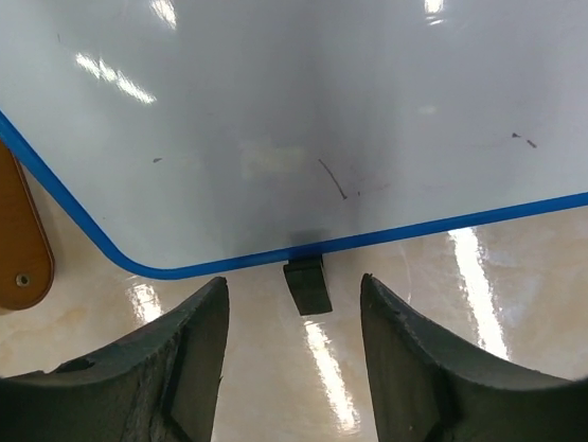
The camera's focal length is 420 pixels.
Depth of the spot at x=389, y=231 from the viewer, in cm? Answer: 14.8 cm, roughly.
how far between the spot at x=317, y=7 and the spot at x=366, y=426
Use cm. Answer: Looks like 16.8 cm.
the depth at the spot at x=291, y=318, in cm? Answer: Around 18.0 cm.
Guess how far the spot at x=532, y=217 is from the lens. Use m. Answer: Maybe 0.160 m.
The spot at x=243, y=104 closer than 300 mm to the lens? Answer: Yes.
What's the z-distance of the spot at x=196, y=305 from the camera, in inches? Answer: About 4.4 in from the camera.
